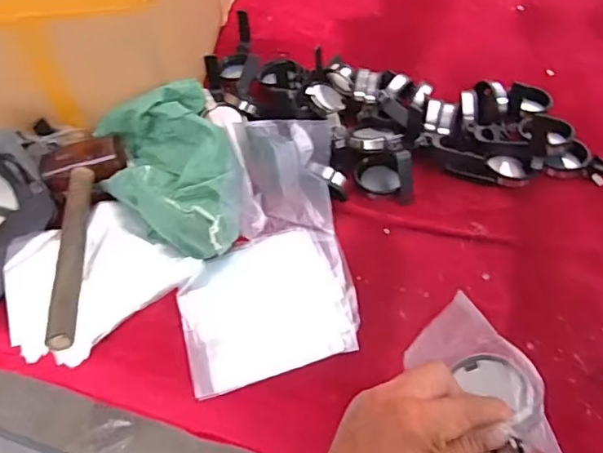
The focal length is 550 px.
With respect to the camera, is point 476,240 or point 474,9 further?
point 474,9

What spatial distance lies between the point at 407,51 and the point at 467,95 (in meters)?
0.226

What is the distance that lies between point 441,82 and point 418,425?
0.647 m

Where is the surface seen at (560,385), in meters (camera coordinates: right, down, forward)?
(0.251, 0.149, 0.550)

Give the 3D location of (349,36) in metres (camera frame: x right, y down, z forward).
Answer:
(0.089, -0.350, 0.957)

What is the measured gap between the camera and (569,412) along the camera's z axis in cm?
53.7

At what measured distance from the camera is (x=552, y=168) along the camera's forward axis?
28.34 inches

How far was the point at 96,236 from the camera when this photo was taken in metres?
0.645

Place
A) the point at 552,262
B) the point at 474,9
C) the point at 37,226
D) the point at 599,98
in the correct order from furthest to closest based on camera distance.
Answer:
the point at 474,9 > the point at 599,98 > the point at 37,226 > the point at 552,262

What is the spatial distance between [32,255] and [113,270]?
102mm

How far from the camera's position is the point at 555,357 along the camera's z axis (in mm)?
572

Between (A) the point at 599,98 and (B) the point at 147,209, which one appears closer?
(B) the point at 147,209

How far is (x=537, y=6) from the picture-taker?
966 millimetres

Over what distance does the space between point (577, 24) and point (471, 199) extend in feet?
1.477

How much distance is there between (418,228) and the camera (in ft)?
2.224

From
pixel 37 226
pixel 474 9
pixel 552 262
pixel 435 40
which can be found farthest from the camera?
pixel 474 9

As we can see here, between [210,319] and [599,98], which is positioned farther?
[599,98]

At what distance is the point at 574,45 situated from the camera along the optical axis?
88.5 centimetres

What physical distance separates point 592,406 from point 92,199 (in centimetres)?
58.2

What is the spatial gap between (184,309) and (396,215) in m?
0.280

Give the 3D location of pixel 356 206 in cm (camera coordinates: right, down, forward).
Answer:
(7.1, -3.0, 70.2)

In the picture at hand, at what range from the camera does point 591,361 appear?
1.850 feet

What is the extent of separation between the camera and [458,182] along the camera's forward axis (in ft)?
2.359
